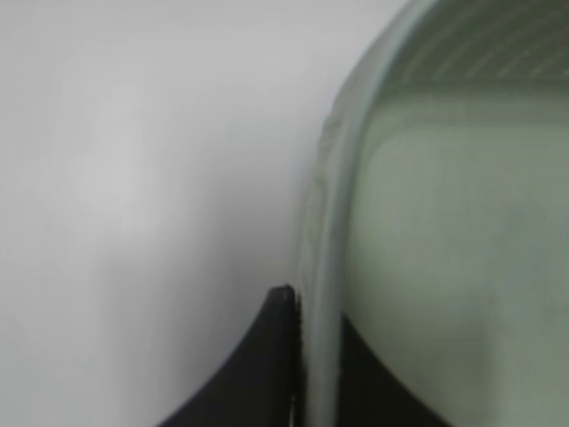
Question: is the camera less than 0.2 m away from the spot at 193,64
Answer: No.

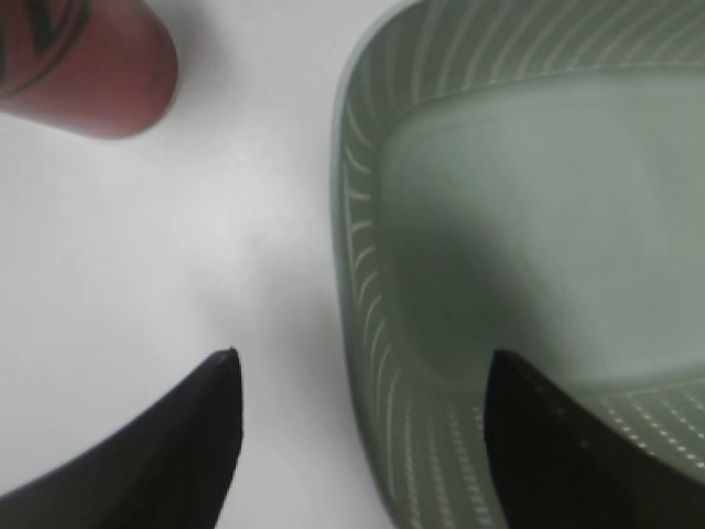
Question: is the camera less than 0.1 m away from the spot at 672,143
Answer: No.

